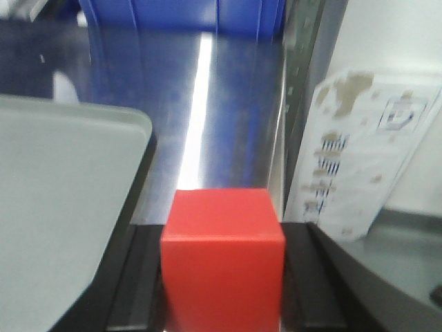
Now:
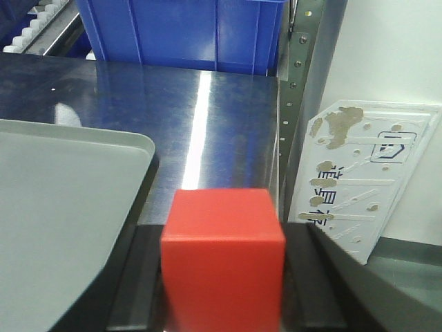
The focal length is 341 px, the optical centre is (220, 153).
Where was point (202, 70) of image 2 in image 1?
[202, 36]
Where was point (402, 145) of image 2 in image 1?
[411, 114]
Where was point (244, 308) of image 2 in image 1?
moved
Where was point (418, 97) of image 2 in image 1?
[432, 64]
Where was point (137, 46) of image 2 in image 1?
[131, 9]
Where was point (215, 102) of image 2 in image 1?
[217, 73]
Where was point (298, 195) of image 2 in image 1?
[301, 165]
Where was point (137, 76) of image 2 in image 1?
[132, 43]
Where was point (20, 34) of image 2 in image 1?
out of view
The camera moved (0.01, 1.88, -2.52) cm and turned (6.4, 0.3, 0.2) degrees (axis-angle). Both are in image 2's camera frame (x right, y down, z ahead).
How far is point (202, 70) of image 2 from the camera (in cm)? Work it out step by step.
Match in image 1: (202, 36)
Lens distortion: small
Corrected for the turn = (202, 36) rotated by (-6.4, -0.3, -0.2) degrees = (200, 77)
Disparity in y = 77 - 70 = 7 px, too small to triangulate
Depth ≈ 58.2 cm
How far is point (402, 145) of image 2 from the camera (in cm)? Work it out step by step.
Match in image 1: (411, 114)
Lens distortion: small
Corrected for the turn = (411, 114) rotated by (-6.4, -0.3, -0.2) degrees = (407, 152)
Disparity in y = 152 - 145 = 7 px, too small to triangulate
Depth ≈ 86.1 cm
